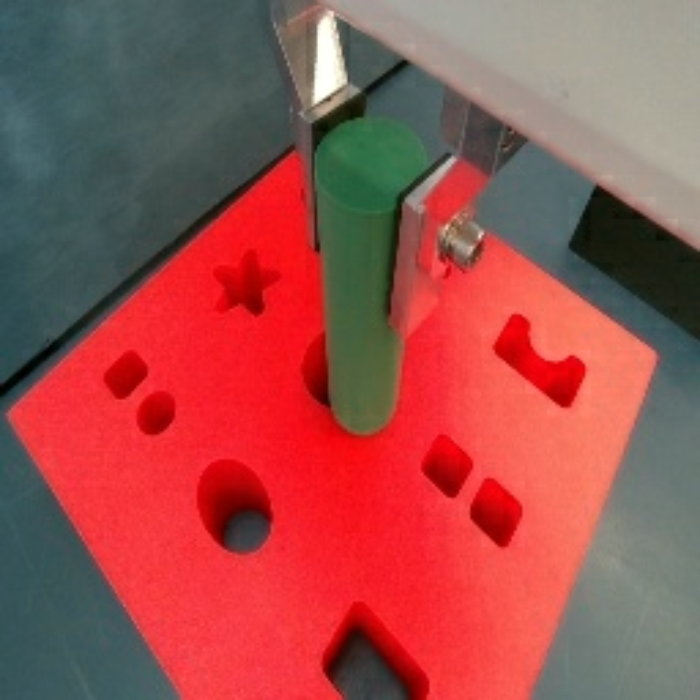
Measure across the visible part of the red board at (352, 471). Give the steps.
Real span ≈ 24.5 cm
Edges: (67, 360), (579, 561)
Span in the image = √((579 - 67)² + (561 - 360)²) = 550 px
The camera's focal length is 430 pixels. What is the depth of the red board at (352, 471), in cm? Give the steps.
Distance from the camera = focal length × real span / span in the image = 430 × 24.5 / 550 = 19.2 cm
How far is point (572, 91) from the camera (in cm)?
6.0
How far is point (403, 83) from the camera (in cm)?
41.2
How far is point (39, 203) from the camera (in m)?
0.26
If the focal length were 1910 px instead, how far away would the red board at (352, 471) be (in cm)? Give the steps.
Distance from the camera = focal length × real span / span in the image = 1910 × 24.5 / 550 = 85.1 cm
